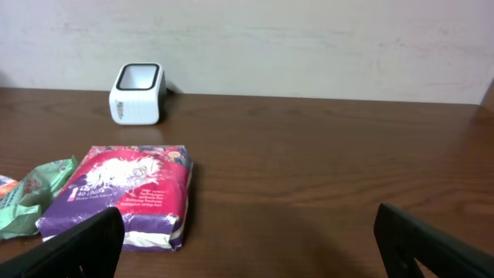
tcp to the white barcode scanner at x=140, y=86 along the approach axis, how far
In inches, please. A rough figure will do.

It's 16 inches.

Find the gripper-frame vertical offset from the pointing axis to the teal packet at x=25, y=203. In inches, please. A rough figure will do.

It's 4 inches down.

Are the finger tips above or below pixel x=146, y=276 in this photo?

In the photo, the finger tips are above pixel x=146, y=276.

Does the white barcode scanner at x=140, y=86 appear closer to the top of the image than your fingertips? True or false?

True.

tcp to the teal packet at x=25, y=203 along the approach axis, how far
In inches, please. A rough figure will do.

It's 5 inches.

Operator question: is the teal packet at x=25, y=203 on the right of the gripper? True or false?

false

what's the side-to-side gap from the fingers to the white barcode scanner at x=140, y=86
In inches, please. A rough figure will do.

Maybe 8 inches to the left.

